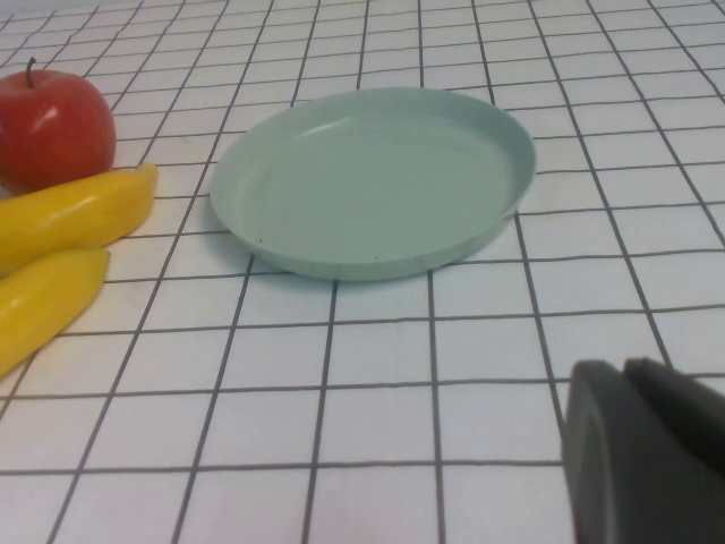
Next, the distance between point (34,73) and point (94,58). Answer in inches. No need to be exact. 9 in.
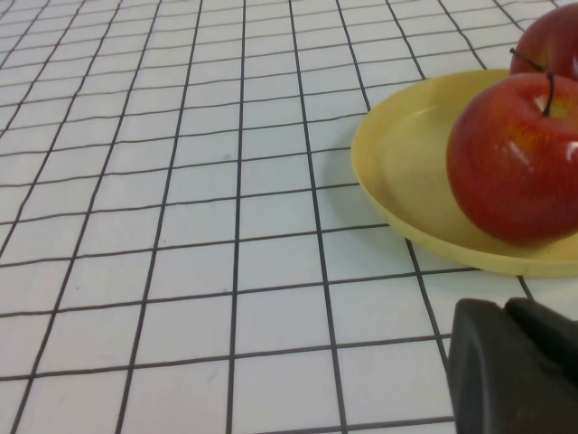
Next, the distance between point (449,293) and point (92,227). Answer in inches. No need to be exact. 8 in.
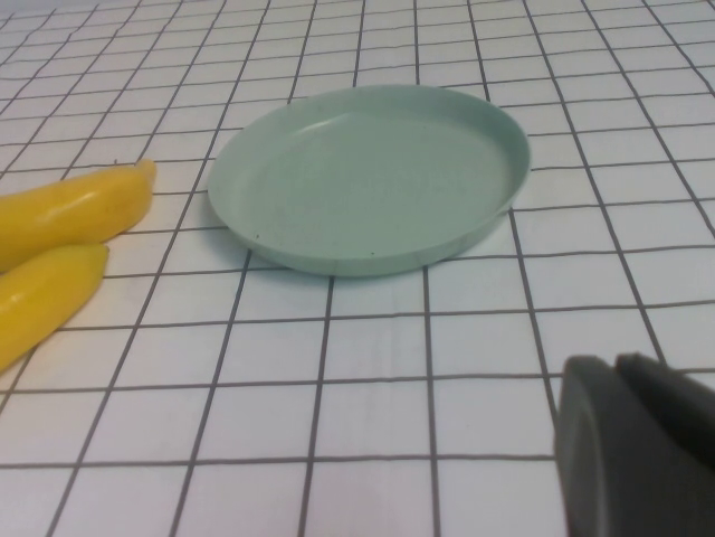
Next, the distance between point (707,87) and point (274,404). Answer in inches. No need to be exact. 15 in.
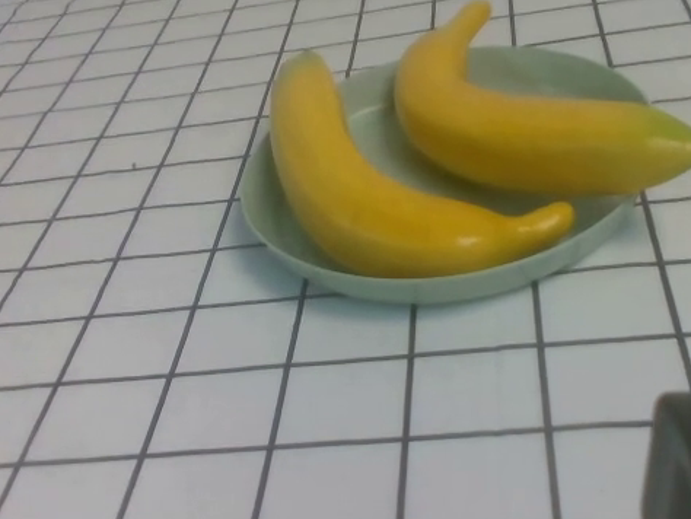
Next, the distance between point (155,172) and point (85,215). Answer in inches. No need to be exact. 2 in.
